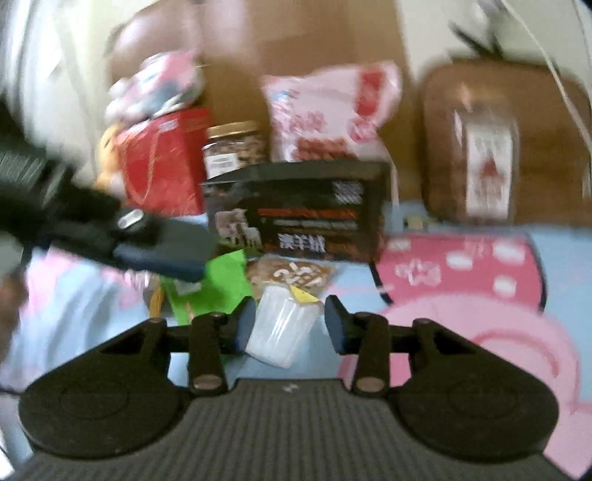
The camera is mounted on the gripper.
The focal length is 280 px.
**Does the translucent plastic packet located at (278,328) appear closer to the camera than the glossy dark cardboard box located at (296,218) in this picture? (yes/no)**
yes

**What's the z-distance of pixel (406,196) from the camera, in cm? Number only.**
44

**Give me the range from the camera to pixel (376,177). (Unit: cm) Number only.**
23

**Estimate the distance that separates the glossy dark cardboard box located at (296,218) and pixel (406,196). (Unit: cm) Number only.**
27

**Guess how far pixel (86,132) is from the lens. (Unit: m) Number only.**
0.66

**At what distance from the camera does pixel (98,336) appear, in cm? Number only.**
19

